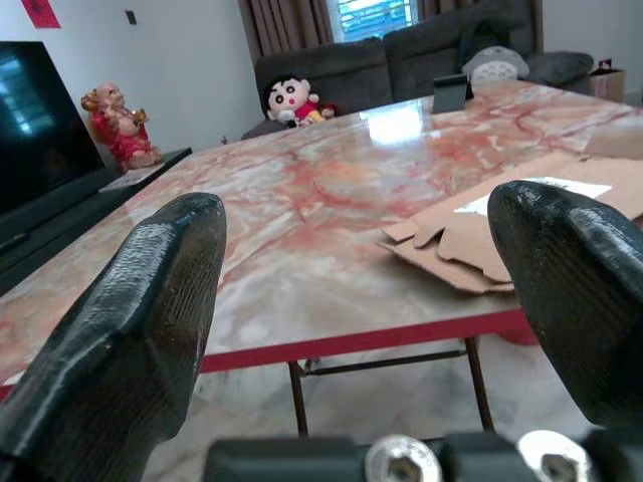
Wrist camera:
Seen from the camera, of pixel (618, 196) and pixel (295, 391) the further one is pixel (295, 391).
Looking through the camera, pixel (573, 135) is about 0.53 metres away.
The nearer to the camera, of pixel (624, 109) and pixel (471, 242), is pixel (471, 242).
The camera is separated from pixel (623, 410) by 0.06 metres.
In this image, the depth of pixel (176, 234) is roughly 0.07 metres.
The Euclidean distance from pixel (176, 234) to pixel (573, 135) measures 0.60 metres.
